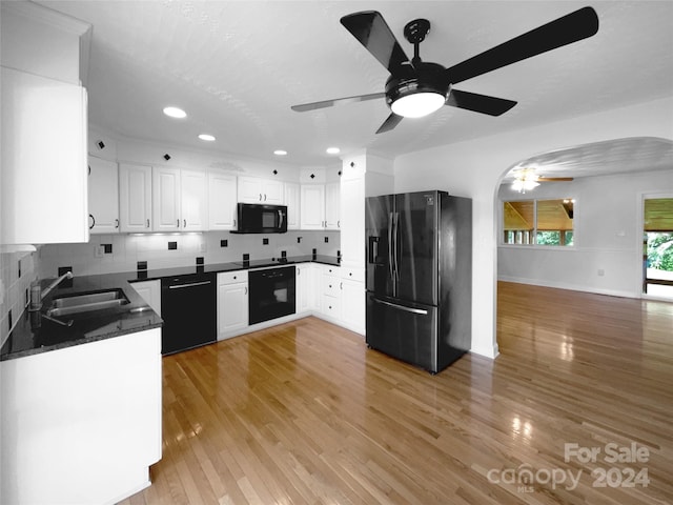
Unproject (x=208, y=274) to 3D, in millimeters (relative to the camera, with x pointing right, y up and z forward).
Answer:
(-1566, -264, 3500)

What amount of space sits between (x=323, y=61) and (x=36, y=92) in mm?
1445

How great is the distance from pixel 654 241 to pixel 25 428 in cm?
953

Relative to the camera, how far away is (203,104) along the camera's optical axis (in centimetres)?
236

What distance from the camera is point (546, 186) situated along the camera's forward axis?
6.83 meters

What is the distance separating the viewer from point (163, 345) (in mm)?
3217

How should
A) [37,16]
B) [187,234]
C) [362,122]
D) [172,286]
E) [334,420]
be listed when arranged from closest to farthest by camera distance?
[37,16] → [334,420] → [362,122] → [172,286] → [187,234]

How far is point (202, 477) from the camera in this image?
167 centimetres

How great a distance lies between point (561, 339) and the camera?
12.3 ft

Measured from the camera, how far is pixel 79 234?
1441 millimetres

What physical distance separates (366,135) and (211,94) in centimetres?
157

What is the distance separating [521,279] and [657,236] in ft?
8.59

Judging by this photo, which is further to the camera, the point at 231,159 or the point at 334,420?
the point at 231,159

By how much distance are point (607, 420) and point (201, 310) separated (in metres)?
3.95

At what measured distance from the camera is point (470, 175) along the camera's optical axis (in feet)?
10.9

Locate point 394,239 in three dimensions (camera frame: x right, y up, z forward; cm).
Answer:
(64, 14, 312)

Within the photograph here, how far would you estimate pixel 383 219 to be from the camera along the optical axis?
3262 millimetres

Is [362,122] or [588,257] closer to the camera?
[362,122]

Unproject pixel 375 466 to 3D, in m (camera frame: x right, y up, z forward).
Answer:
(0.24, -1.32, 1.76)

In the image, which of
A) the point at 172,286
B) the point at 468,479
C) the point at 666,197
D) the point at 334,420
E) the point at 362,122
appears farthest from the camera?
the point at 666,197

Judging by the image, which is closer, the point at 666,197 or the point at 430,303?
the point at 430,303

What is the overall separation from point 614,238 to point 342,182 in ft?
19.9

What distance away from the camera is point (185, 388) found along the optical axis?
2590 millimetres
